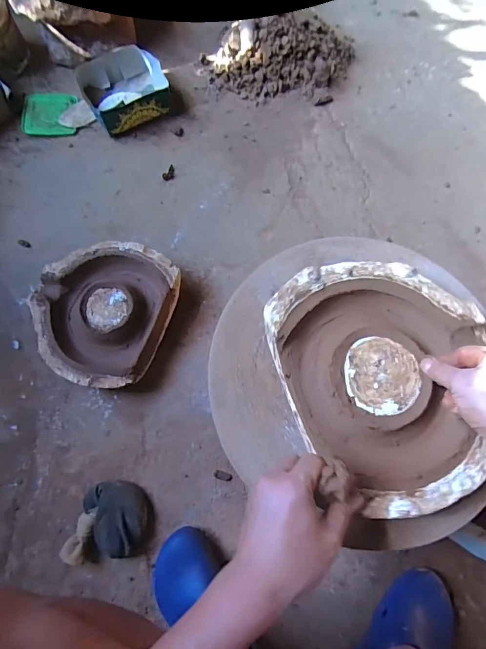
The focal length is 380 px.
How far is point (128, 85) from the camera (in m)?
0.94
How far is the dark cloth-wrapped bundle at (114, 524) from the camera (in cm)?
67.9
